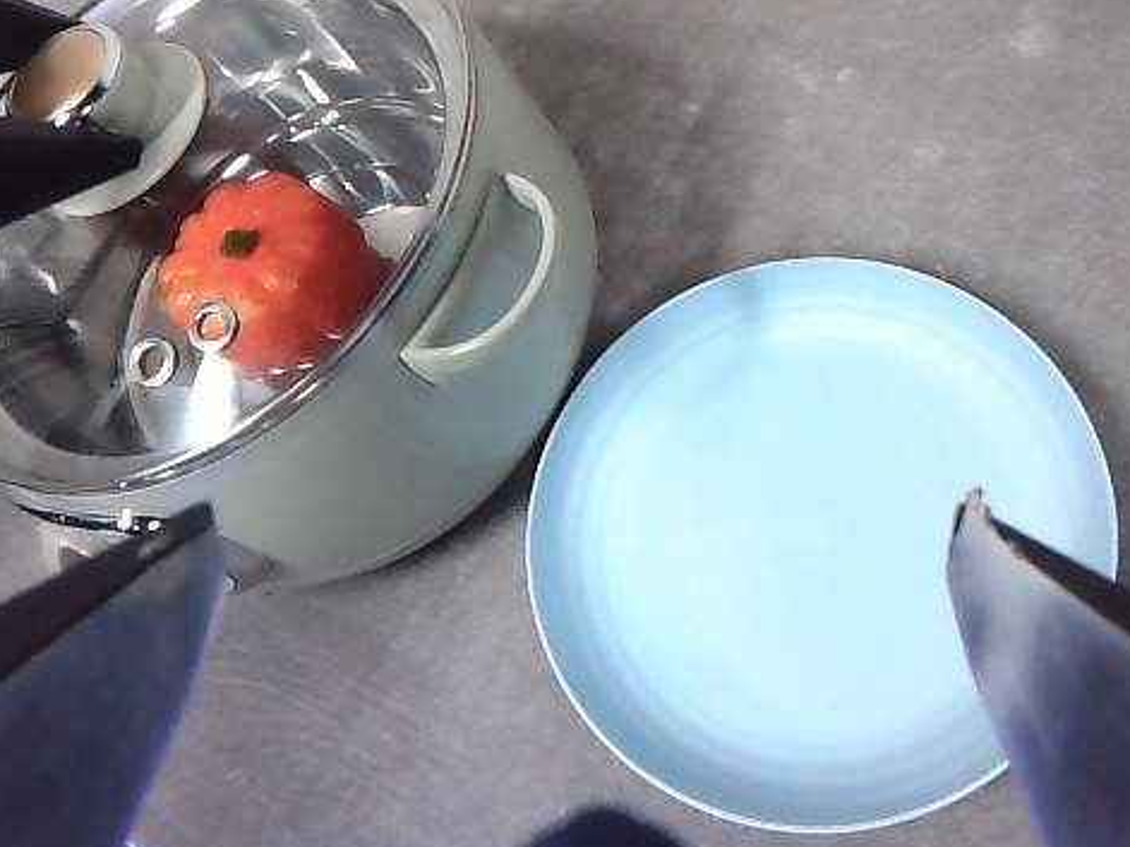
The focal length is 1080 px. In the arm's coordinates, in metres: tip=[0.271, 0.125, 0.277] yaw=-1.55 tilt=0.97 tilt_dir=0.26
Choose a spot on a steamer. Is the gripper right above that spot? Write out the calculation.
Steamer: at (447, 447)
Spot straight below the gripper: (834, 814)
Offset right in the image ~ -0.115 m
Offset up in the image ~ 0.115 m
Image right, in the arm's axes = (cos(yaw), sin(yaw)) = (cos(-1.55), sin(-1.55)) = (0.021, -1.000)
Image up, in the arm's axes = (-sin(yaw), cos(yaw)) = (1.000, 0.021)
Move = offset right * image right + offset up * image up = -0.115 * (0.021, -1.000) + 0.115 * (1.000, 0.021) = (0.113, 0.117) m
Target = tip + move = (0.271, 0.125) + (0.113, 0.117) = (0.384, 0.242) m
Length of the move = sqrt(0.113**2 + 0.117**2) = 0.163 m
Lined up (within 0.02 m)? 0.163 >= 0.02, so no
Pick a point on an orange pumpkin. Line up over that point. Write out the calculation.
Orange pumpkin: at (269, 267)
Spot straight below the gripper: (834, 814)
Offset right in the image ~ -0.174 m
Offset up in the image ~ 0.180 m
Image right, in the arm's axes = (cos(yaw), sin(yaw)) = (cos(-1.55), sin(-1.55)) = (0.021, -1.000)
Image up, in the arm's axes = (-sin(yaw), cos(yaw)) = (1.000, 0.021)
Move = offset right * image right + offset up * image up = -0.174 * (0.021, -1.000) + 0.180 * (1.000, 0.021) = (0.176, 0.178) m
Target = tip + move = (0.271, 0.125) + (0.176, 0.178) = (0.447, 0.303) m
Length of the move = sqrt(0.176**2 + 0.178**2) = 0.250 m
Lined up to begin with (within 0.02 m)? 0.250 >= 0.02, so no
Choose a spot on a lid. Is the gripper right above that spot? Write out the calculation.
Lid: at (317, 37)
Spot straight below the gripper: (834, 814)
Offset right in the image ~ -0.169 m
Offset up in the image ~ 0.294 m
Image right, in the arm's axes = (cos(yaw), sin(yaw)) = (cos(-1.55), sin(-1.55)) = (0.021, -1.000)
Image up, in the arm's axes = (-sin(yaw), cos(yaw)) = (1.000, 0.021)
Move = offset right * image right + offset up * image up = -0.169 * (0.021, -1.000) + 0.294 * (1.000, 0.021) = (0.290, 0.175) m
Target = tip + move = (0.271, 0.125) + (0.290, 0.175) = (0.561, 0.300) m
Length of the move = sqrt(0.290**2 + 0.175**2) = 0.339 m
Lined up (within 0.02 m)? 0.339 >= 0.02, so no
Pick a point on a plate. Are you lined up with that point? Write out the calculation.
Plate: at (824, 543)
Spot straight below the gripper: (834, 814)
Offset right in the image ~ 0.006 m
Offset up in the image ~ 0.089 m
Image right, in the arm's axes = (cos(yaw), sin(yaw)) = (cos(-1.55), sin(-1.55)) = (0.021, -1.000)
Image up, in the arm's axes = (-sin(yaw), cos(yaw)) = (1.000, 0.021)
Move = offset right * image right + offset up * image up = 0.006 * (0.021, -1.000) + 0.089 * (1.000, 0.021) = (0.089, -0.004) m
Target = tip + move = (0.271, 0.125) + (0.089, -0.004) = (0.360, 0.121) m
Length of the move = sqrt(0.089**2 + (-0.004)**2) = 0.089 m
Lined up (within 0.02 m)? 0.089 >= 0.02, so no
